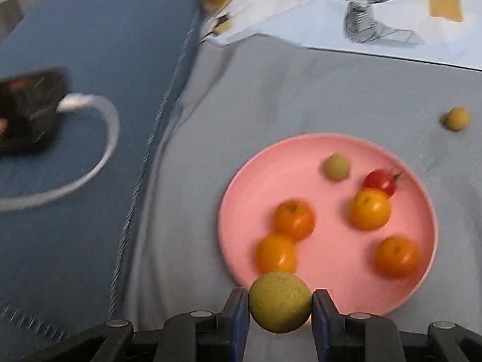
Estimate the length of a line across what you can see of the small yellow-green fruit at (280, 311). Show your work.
True size ≈ 2.3 cm
Edge pixels: (280, 271), (280, 333)
Size in the image = 333 − 271 = 62 px
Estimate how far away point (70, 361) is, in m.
0.076
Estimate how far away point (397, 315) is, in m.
0.316
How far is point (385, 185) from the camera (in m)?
0.364
